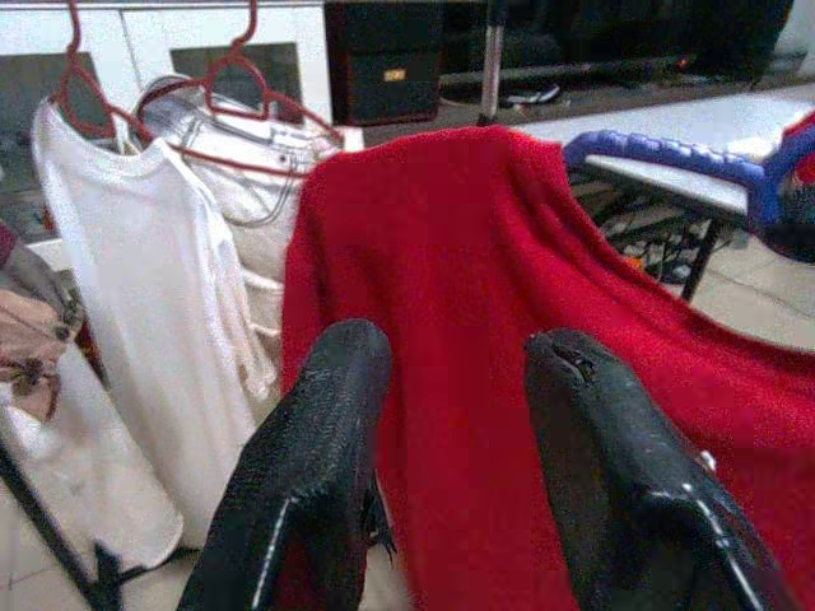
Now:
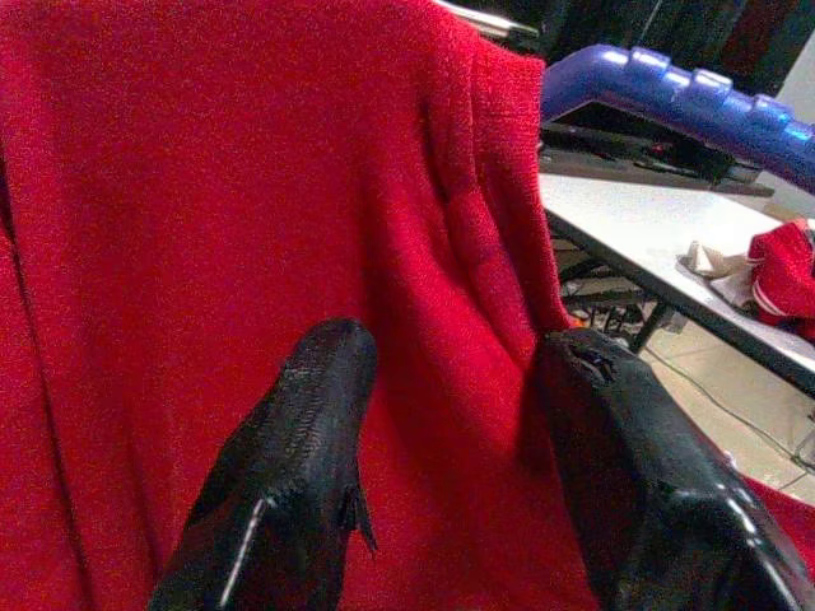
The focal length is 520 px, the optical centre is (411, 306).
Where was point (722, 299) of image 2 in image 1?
hidden
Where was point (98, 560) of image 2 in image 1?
hidden
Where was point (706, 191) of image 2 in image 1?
[741, 94]
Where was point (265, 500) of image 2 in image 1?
on the gripper
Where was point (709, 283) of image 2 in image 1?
hidden
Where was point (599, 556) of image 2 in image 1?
on the gripper
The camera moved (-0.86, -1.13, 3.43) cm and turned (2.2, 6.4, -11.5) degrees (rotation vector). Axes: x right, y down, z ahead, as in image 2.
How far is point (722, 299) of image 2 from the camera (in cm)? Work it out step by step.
In image 1: hidden, so can't triangulate
Depth ≈ 54.0 cm
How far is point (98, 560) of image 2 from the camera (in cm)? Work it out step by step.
In image 1: hidden, so can't triangulate
Depth ≈ 14.5 cm
